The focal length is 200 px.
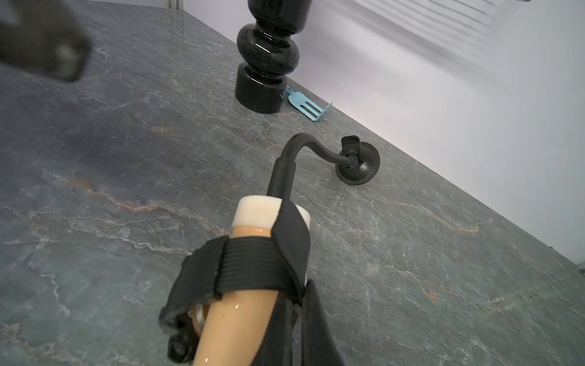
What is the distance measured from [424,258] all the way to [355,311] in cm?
14.4

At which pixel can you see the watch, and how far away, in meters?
[256,263], 0.077 meters

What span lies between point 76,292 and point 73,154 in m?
0.14

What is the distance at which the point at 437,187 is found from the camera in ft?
1.39

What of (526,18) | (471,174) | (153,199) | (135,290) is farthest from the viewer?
(471,174)

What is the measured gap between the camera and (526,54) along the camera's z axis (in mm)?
345

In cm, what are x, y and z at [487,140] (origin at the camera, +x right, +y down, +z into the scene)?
(38.7, -7.0, 40.9)

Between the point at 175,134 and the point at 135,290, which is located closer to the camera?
the point at 135,290

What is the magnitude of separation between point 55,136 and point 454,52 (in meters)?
0.61

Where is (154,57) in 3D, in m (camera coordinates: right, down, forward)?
(-0.268, -0.216, 0.392)

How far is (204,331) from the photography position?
0.07 m

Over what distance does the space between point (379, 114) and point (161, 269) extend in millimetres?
494

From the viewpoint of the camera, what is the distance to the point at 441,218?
0.35 meters

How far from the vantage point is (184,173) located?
0.24 m

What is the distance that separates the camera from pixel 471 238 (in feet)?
1.14

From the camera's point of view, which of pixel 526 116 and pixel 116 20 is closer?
pixel 526 116

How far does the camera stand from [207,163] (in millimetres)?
261

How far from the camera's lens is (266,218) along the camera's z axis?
87 mm
